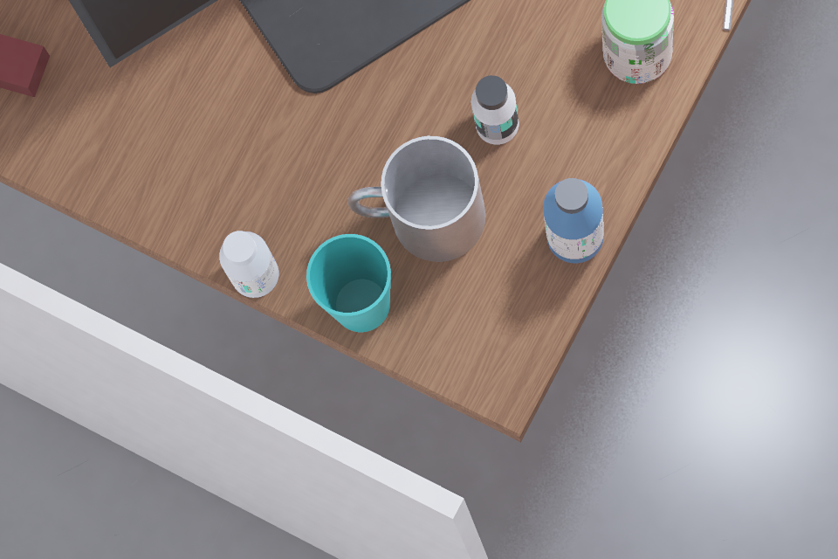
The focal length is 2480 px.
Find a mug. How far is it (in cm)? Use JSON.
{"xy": [429, 198], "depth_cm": 239.4}
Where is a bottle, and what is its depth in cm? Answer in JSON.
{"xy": [573, 220], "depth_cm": 226.2}
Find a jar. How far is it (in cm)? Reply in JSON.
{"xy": [637, 38], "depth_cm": 229.6}
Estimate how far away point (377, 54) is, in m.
2.431
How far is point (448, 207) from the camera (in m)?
2.390
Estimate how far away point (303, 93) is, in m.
2.437
